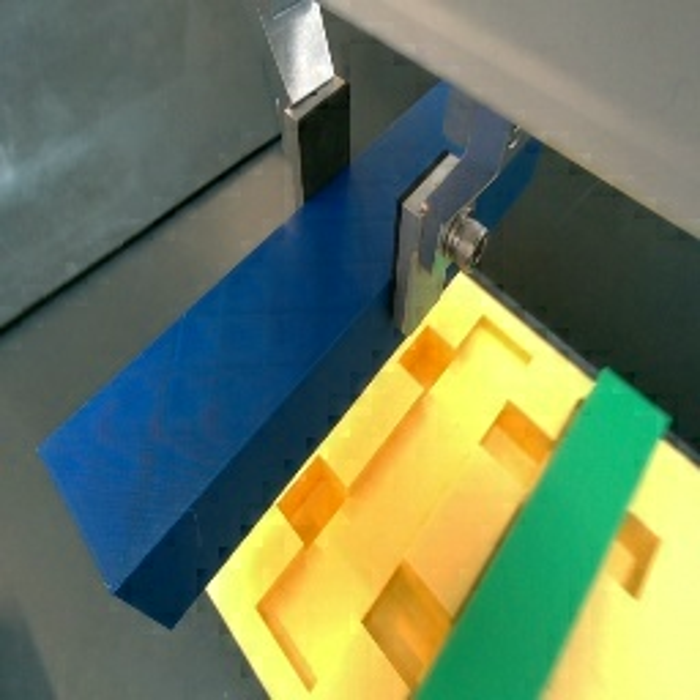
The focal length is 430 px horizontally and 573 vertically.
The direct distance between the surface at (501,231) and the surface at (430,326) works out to 12.2 centimetres.
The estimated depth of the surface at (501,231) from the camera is 36.6 centimetres.
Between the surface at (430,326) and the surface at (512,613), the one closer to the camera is the surface at (512,613).
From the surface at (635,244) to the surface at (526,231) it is 8.0 centimetres.
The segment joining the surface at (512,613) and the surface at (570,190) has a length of 23.3 centimetres.
